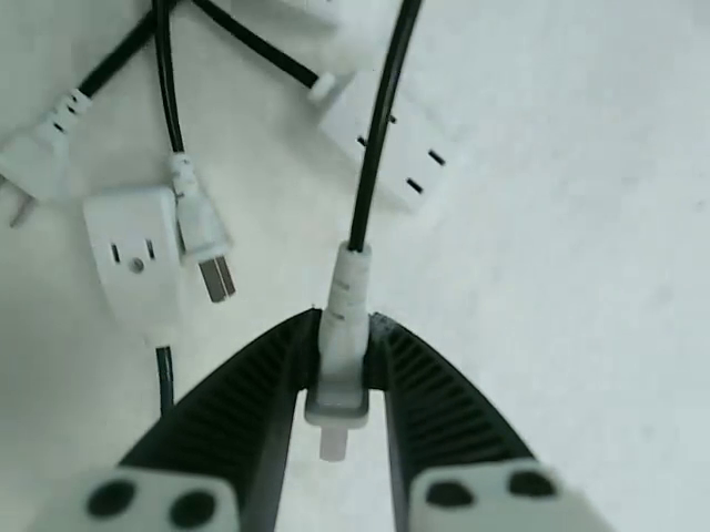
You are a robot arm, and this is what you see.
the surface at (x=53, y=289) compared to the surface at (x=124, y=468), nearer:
The surface at (x=124, y=468).
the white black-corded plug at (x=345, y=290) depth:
12 centimetres.
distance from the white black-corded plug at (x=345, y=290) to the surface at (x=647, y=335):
16 centimetres.
